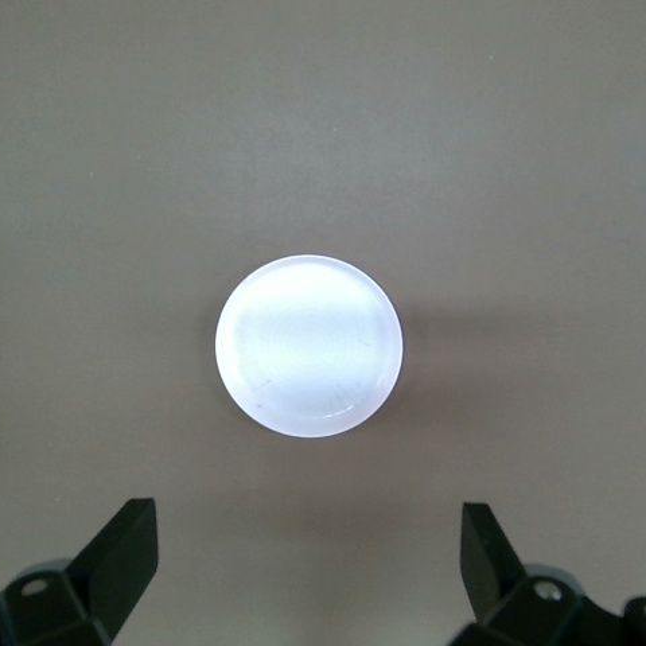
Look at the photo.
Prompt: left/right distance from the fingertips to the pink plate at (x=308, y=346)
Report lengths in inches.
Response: 1 left

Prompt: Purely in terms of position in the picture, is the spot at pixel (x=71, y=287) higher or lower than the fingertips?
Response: higher

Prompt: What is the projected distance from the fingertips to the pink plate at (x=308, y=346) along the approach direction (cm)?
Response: 37

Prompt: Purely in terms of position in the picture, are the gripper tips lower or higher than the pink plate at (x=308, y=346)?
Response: lower

